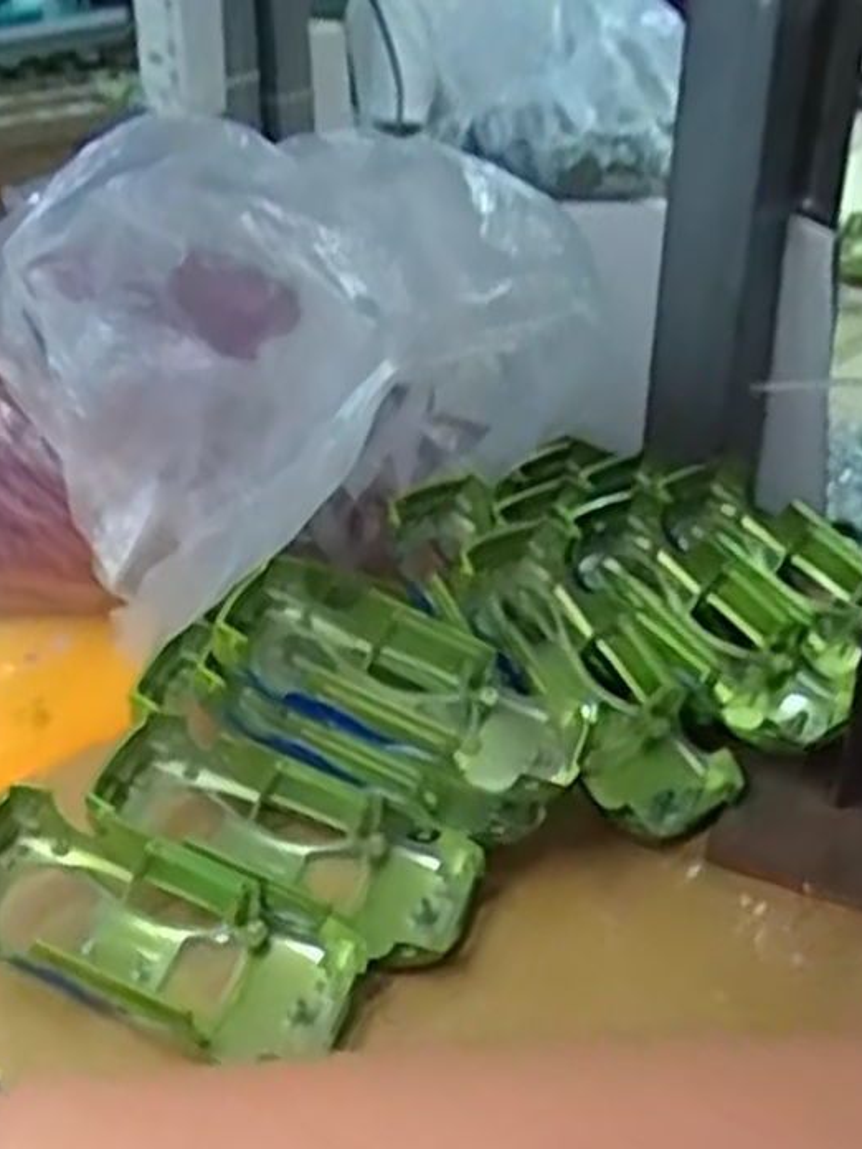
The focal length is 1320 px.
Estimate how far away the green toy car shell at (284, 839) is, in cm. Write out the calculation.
Edges: (114, 750), (466, 922)
Real size ≈ 13.3 cm
Apparent size = sqrt((466 - 114)^2 + (922 - 750)^2) = 392 px
Depth = focal length * real size / apparent size = 1320 * 13.3 / 392 = 44.8 cm
